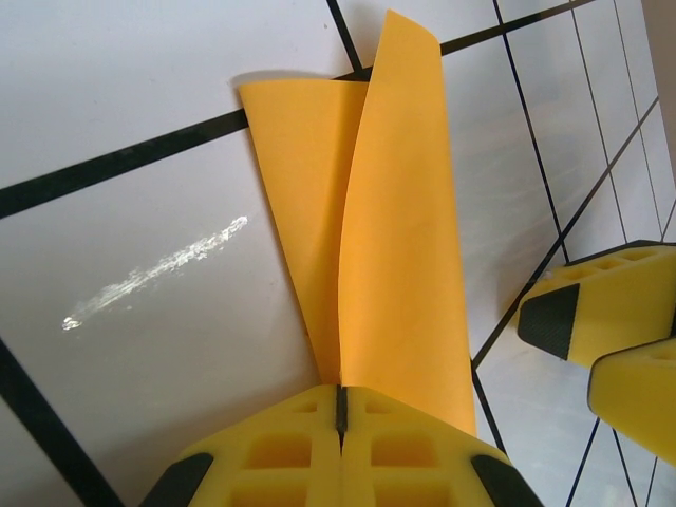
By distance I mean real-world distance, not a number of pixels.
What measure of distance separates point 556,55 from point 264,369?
223mm

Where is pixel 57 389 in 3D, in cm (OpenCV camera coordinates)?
(-4.4, 2.1, 6.5)

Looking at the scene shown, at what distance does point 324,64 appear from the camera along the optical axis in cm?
10.7

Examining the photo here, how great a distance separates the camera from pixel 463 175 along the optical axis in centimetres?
14.7

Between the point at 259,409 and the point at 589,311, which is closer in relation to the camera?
the point at 259,409

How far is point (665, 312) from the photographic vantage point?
5.89 inches

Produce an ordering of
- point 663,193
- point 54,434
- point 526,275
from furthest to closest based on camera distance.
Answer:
point 663,193 > point 526,275 > point 54,434

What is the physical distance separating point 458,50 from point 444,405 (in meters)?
0.123

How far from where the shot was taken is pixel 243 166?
89 mm

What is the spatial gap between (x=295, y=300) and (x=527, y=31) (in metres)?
0.181

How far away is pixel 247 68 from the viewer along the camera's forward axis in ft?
0.300

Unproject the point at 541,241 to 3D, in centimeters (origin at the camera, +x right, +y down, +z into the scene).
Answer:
(9.2, -0.7, 18.7)

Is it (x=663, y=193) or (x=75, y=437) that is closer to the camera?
(x=75, y=437)

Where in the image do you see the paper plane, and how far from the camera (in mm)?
(407, 243), 109 mm

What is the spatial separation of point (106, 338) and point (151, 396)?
13 mm

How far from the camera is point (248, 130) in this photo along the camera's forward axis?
0.091 m

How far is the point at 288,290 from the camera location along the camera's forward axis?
3.73 inches

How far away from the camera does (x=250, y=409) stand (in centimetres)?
8.7
